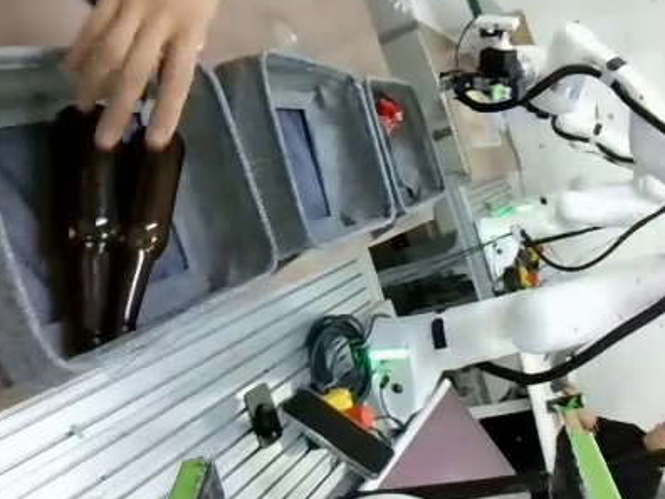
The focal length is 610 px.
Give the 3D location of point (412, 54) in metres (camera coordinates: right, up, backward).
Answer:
(0.286, 0.686, -2.067)

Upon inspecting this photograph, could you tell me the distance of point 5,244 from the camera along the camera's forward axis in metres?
0.322

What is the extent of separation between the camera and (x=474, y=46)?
3.509 feet

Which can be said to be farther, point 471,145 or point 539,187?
point 539,187

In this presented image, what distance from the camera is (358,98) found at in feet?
2.861

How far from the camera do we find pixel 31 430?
1.732 ft

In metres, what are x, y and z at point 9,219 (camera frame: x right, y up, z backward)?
(-0.243, 0.026, -0.417)

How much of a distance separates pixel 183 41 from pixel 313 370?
2.246ft

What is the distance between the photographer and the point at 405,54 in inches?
81.63

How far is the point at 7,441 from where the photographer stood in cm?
50.3

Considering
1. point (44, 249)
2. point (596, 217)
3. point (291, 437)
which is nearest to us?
point (44, 249)

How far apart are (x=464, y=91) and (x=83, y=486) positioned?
0.880 metres

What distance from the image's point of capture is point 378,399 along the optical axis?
1119mm

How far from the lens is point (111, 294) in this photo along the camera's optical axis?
0.460m

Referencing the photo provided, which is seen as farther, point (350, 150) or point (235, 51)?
point (350, 150)

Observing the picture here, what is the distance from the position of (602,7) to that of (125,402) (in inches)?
148.21

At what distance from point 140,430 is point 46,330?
27.2cm

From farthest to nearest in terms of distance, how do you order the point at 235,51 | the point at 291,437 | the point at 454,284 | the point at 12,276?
the point at 454,284
the point at 291,437
the point at 235,51
the point at 12,276

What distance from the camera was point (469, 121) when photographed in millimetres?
2312

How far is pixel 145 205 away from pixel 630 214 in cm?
192.7

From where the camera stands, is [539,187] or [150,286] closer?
[150,286]

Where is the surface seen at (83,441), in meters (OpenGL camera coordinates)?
(-0.260, -0.199, -0.580)

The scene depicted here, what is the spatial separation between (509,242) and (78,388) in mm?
1955
